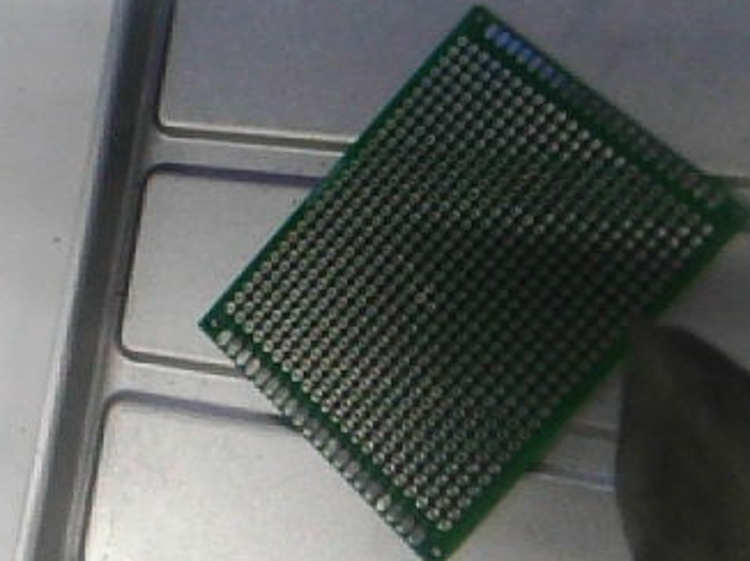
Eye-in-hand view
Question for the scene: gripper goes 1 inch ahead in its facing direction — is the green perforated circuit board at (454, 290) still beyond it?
yep
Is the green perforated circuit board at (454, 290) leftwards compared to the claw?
nope
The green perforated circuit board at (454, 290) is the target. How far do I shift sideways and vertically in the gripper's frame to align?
right 31 mm; down 30 mm
